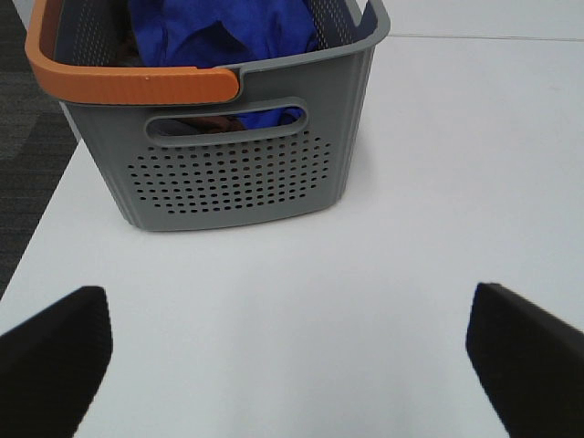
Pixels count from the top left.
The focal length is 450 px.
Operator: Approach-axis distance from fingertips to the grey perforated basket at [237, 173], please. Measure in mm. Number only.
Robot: 263
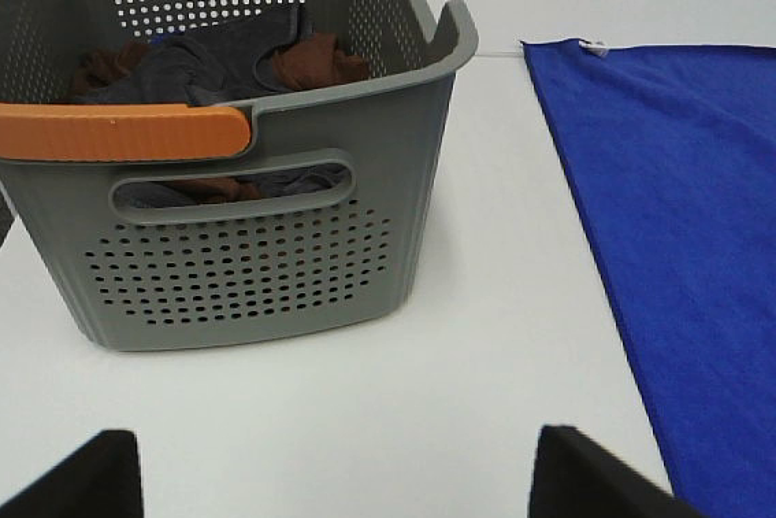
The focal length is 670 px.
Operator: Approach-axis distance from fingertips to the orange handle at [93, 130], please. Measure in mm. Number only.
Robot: 198
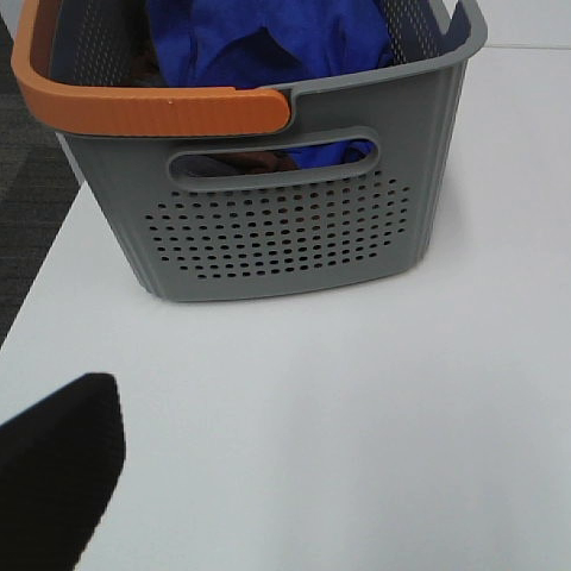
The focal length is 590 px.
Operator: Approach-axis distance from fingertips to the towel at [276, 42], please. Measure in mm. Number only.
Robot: 398
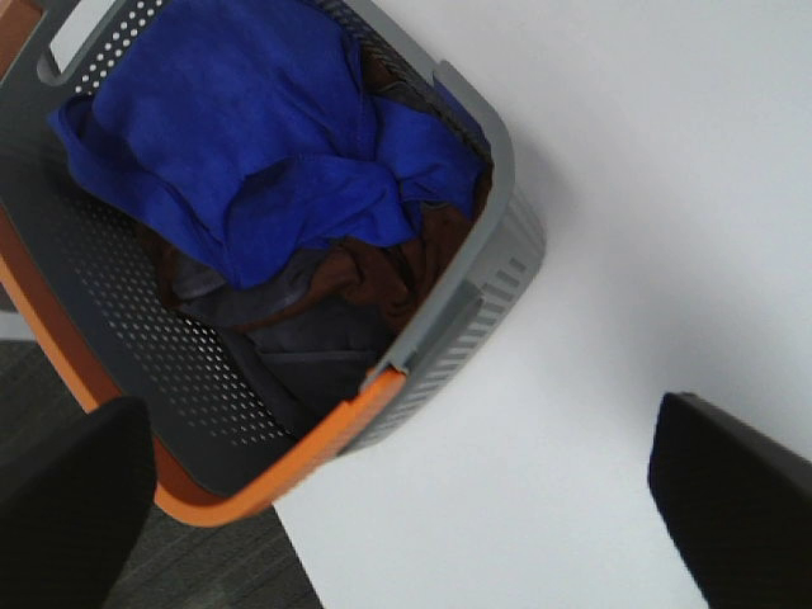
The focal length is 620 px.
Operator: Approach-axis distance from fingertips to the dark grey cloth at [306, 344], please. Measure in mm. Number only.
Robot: 299
